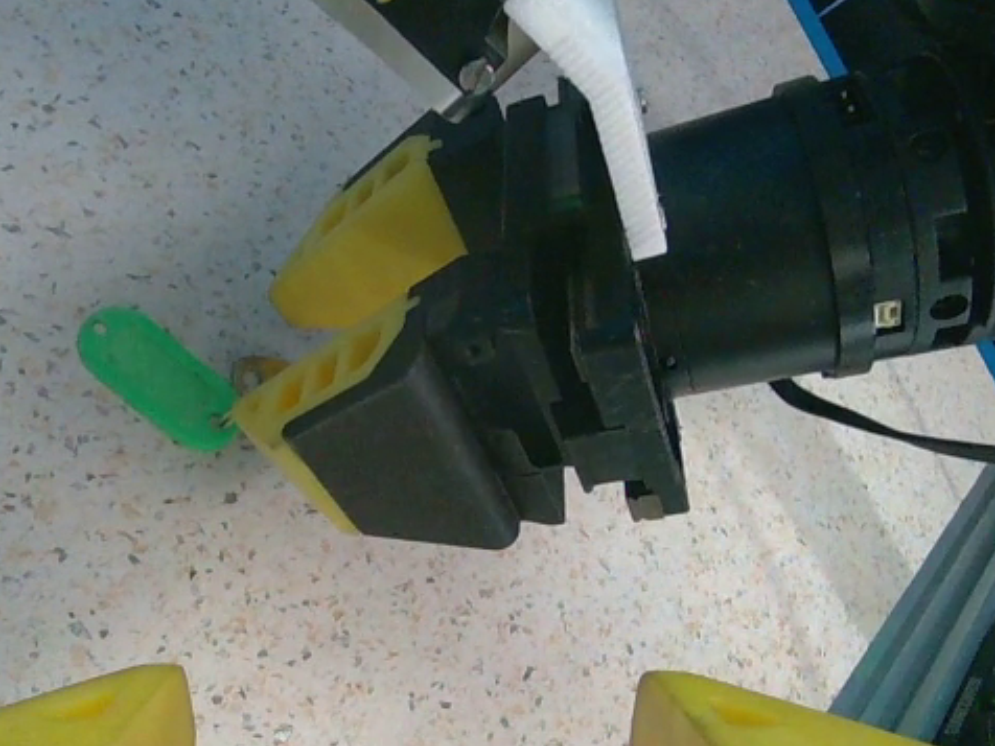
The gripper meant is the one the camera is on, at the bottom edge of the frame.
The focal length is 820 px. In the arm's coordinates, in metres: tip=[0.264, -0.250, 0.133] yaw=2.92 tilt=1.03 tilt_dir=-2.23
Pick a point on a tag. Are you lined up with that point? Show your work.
Tag: at (153, 381)
Going straight down, the gripper lands at: (113, 739)
Error right in the picture ~ -0.004 m
Error up in the picture ~ 0.087 m
Picture right, in the arm's axes = (cos(yaw), sin(yaw)) = (cos(2.92), sin(2.92)) = (-0.976, 0.220)
Picture up, in the arm's axes = (-sin(yaw), cos(yaw)) = (-0.220, -0.976)
Move = error right * picture right + error up * picture up = -0.004 * (-0.976, 0.220) + 0.087 * (-0.220, -0.976) = (-0.015, -0.086) m
New position = tip + move = (0.264, -0.250) + (-0.015, -0.086) = (0.249, -0.336) m
Length of the move = sqrt((-0.015)**2 + (-0.086)**2) = 0.087 m
Lined up (within 0.02 m)? 0.087 >= 0.02, so no
